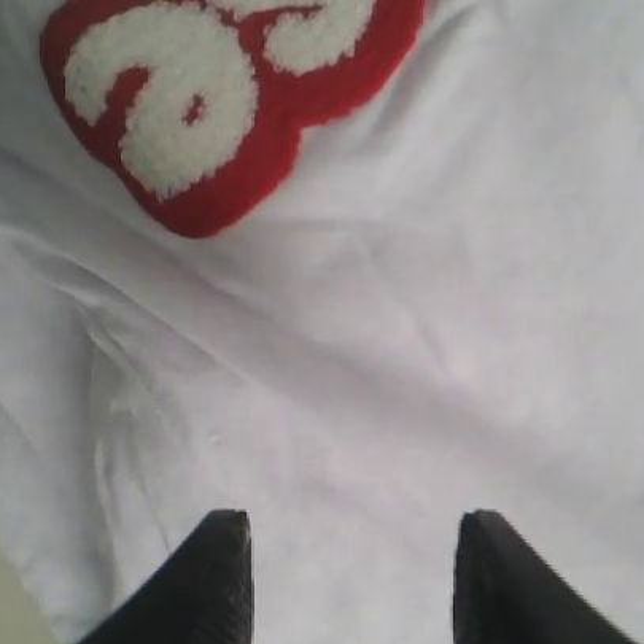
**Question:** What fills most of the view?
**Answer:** Wrinkled white fabric fills most of the view.

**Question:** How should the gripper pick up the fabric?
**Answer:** Gently pinch a raised fold.

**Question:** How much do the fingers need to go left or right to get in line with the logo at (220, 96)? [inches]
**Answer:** left by 1.1 inches

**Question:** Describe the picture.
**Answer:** A dark two-fingered gripper is over creased white cloth, which has a red patch with fuzzy white lettering near the top left.

